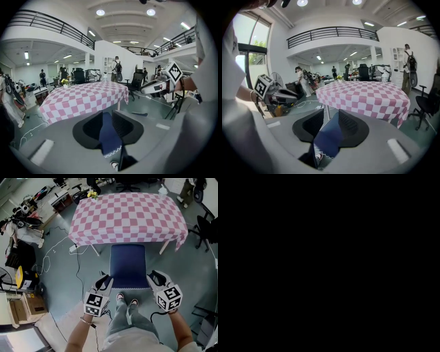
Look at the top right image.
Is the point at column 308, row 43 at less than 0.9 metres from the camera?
no
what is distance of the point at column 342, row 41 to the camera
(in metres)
Roughly 2.138 metres.
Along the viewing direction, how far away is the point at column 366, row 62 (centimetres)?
Roughly 524.3 centimetres from the viewpoint.
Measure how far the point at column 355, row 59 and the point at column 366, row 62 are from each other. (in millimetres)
roughly 1429 millimetres
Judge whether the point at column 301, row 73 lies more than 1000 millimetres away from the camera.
yes
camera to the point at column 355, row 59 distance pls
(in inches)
About 217.6 inches.
